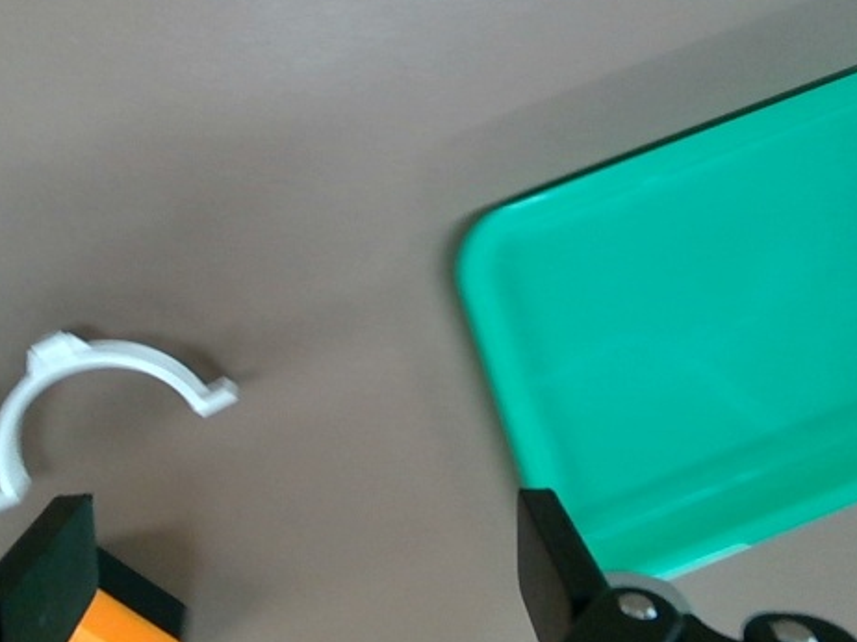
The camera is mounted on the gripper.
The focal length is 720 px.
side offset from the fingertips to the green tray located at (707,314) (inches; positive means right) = 9.1
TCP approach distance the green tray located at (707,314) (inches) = 10.8
